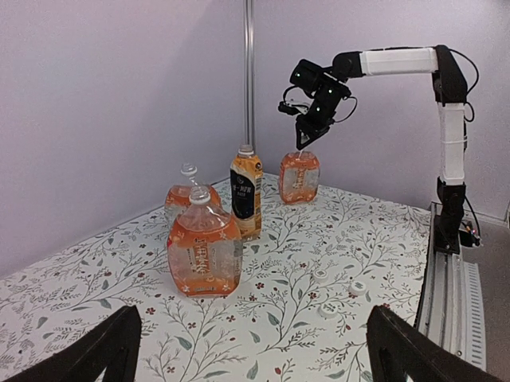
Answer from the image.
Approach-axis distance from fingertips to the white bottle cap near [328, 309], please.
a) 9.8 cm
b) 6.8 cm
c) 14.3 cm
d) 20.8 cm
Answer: d
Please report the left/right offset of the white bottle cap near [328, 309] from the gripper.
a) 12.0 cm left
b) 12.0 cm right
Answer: b
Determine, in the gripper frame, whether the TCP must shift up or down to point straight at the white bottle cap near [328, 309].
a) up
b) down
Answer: b
